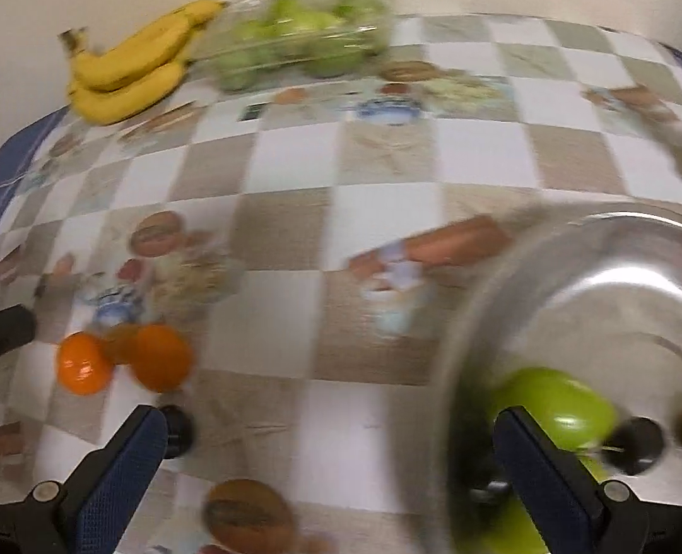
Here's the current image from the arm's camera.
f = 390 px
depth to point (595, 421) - 124mm
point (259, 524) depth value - 156mm
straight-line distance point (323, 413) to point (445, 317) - 76mm
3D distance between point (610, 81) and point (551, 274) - 229mm
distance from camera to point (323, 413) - 178mm
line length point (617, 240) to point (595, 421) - 97mm
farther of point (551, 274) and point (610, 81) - point (610, 81)
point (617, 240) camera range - 165mm
